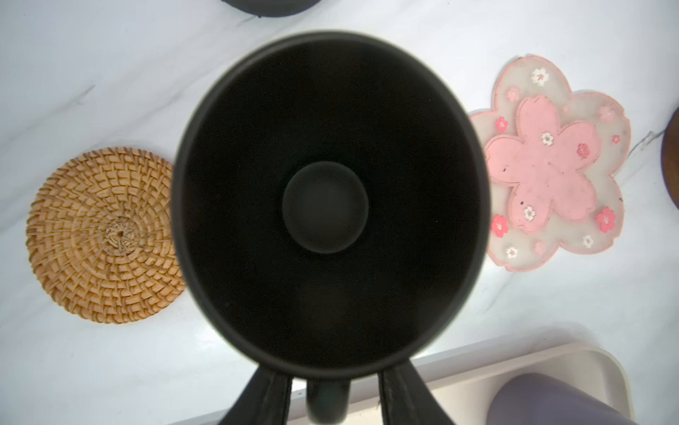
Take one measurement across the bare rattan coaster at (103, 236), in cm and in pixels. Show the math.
True span ≈ 10.6 cm
Opposite edges: (93, 151), (111, 323)
Apparent span = √((111 − 93)² + (323 − 151)²) = 173 px
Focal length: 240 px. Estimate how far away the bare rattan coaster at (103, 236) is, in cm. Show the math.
Distance from the camera = focal length × true span ÷ apparent span = 240 × 10.6 ÷ 173 = 14.7 cm
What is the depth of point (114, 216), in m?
0.16
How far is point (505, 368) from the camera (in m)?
0.17
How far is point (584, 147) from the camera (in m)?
0.19
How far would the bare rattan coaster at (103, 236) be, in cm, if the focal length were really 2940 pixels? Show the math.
Distance from the camera = focal length × true span ÷ apparent span = 2940 × 10.6 ÷ 173 = 180.1 cm
